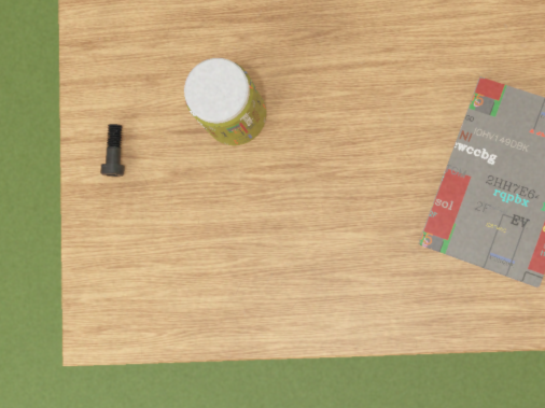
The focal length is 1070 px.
Please tell me the depth of point [111, 182] as seen from the camera. 1.38 meters
please estimate depth for the bolt at [113, 153] 1.36 meters
What's the distance to the jar at [225, 101] from the camera position? 1.22 meters
In terms of distance from the camera, by what margin does point [190, 365] exceed point [237, 120]? 0.73 meters
camera to the book at [509, 181] distance pls 1.29 meters
how far is it the book at [509, 181] to the bolt at [113, 153] 0.49 meters
For this image, determine the depth of point [181, 185]. 1.37 meters
